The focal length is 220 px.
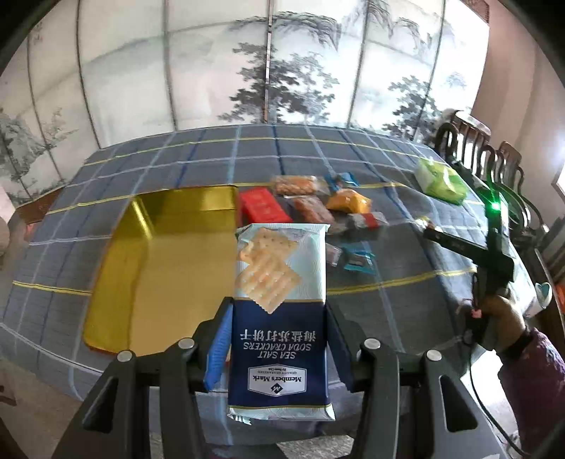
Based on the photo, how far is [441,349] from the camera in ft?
0.651

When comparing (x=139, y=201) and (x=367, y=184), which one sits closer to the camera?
(x=139, y=201)

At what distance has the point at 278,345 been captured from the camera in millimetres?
95

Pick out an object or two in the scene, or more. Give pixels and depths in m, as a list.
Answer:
- red toffee box (261,208): 0.324 m
- open gold tin (159,254): 0.273 m
- orange packet (348,201): 0.330 m

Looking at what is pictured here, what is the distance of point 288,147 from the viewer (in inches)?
19.47

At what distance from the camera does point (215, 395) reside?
16.9cm

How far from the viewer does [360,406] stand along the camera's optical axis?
0.164m

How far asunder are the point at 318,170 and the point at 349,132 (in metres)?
0.317

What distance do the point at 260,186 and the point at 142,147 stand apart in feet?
1.411

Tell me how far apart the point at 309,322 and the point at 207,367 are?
0.053m

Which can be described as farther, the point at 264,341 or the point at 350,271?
the point at 350,271

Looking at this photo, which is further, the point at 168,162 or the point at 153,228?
the point at 168,162

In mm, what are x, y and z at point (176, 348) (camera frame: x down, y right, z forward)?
(39, -38, 68)

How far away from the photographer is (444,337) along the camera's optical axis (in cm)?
20.8

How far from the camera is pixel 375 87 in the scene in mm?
893

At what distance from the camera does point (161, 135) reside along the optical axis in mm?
560

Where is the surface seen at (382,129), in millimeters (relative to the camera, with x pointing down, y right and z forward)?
(-718, 652, 1109)

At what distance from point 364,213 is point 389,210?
100mm
